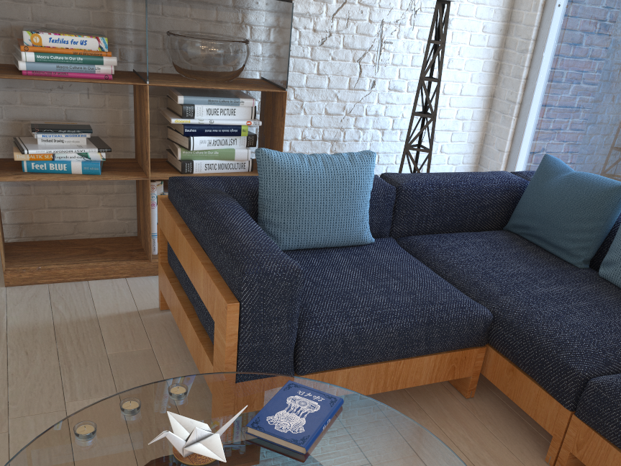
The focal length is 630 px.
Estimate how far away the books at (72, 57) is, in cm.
273.7
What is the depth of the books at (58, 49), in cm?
273.9
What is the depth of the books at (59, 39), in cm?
272.4
